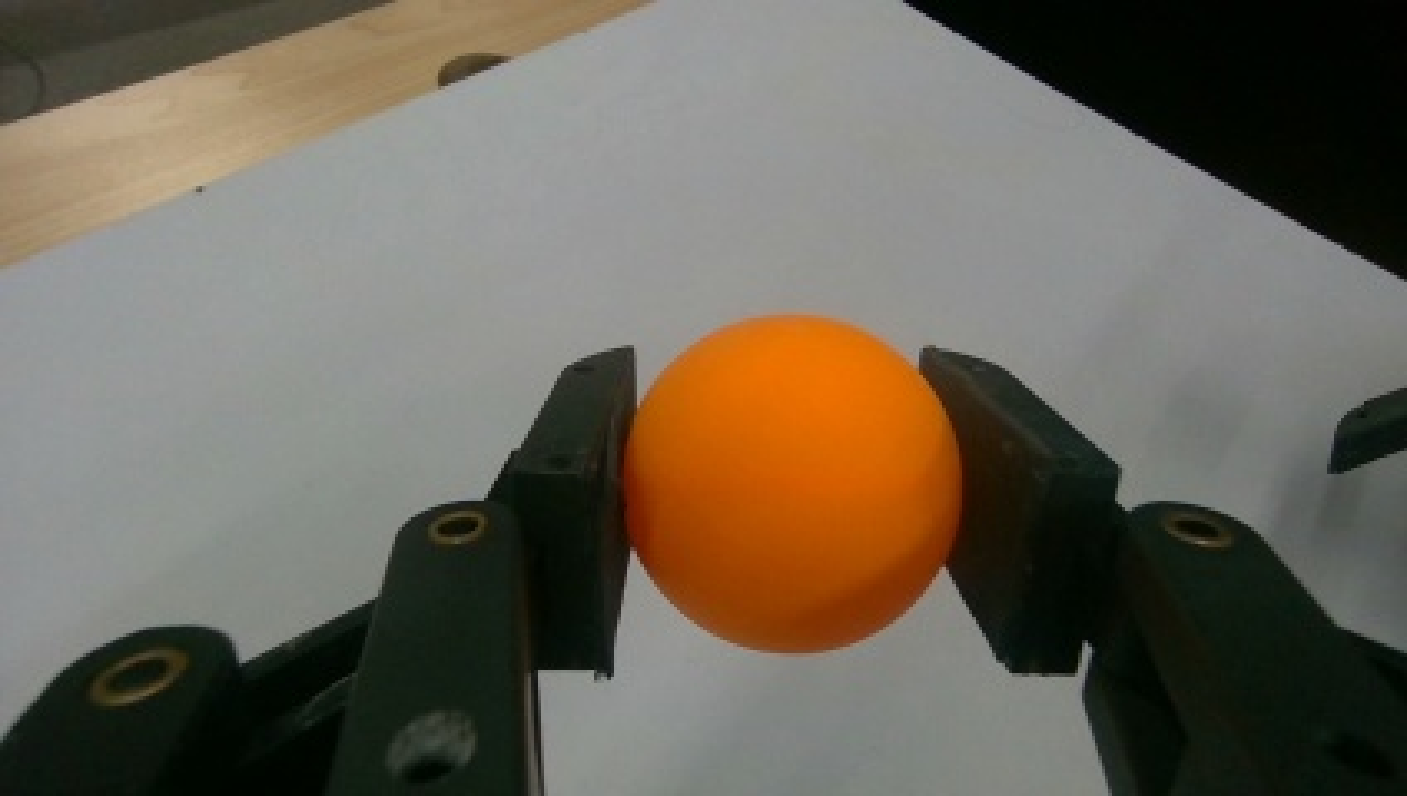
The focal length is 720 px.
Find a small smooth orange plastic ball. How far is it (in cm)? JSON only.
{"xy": [794, 469], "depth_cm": 7.9}
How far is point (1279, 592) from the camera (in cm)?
6.2
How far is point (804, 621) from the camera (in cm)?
8.3
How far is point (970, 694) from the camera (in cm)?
21.3
